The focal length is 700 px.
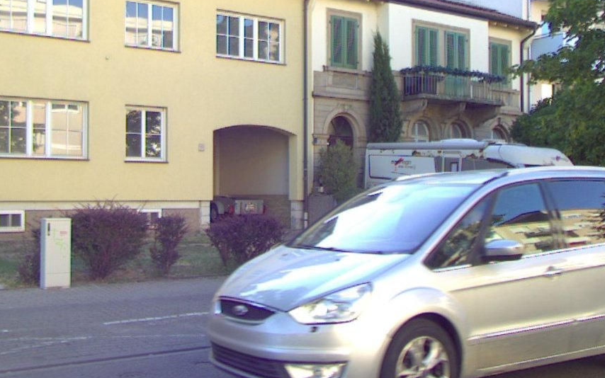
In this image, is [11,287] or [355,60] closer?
[11,287]

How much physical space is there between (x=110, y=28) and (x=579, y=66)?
11529 mm

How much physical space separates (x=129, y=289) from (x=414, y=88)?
1590cm

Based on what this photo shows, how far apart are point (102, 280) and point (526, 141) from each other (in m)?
12.8

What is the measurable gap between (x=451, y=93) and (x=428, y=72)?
4.22 ft

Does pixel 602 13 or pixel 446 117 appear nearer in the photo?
pixel 602 13

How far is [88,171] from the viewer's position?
716 inches

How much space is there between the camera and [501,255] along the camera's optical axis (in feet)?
17.8

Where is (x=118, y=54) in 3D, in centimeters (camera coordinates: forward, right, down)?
(1875, -509, -360)

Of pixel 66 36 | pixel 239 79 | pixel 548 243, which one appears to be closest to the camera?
pixel 548 243

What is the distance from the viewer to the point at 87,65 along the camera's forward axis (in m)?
18.1

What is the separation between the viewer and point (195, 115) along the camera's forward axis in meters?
20.2

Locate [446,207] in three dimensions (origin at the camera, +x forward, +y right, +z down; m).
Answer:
(7.30, 1.42, 0.17)

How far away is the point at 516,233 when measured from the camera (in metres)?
5.51

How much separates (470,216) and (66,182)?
14429 mm

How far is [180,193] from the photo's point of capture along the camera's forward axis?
19956 millimetres

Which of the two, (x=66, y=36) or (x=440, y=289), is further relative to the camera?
(x=66, y=36)

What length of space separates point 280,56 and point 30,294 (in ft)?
47.7

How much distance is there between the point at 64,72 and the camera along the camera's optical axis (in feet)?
58.3

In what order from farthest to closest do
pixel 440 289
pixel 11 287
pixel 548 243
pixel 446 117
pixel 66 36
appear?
1. pixel 446 117
2. pixel 66 36
3. pixel 11 287
4. pixel 548 243
5. pixel 440 289

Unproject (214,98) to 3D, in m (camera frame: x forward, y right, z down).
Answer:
(20.62, -2.67, -2.59)

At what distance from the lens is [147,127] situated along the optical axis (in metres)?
19.5

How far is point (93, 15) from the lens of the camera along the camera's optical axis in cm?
1826
